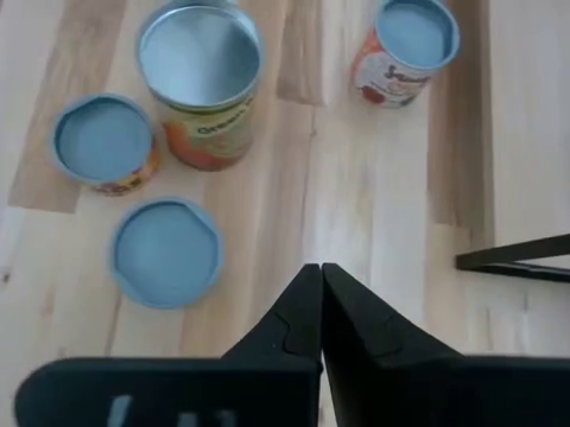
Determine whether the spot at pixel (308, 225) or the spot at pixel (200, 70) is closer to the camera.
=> The spot at pixel (200, 70)
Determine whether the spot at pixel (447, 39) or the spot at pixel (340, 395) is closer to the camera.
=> The spot at pixel (340, 395)
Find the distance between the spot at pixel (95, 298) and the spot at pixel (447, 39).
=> About 31.5 cm
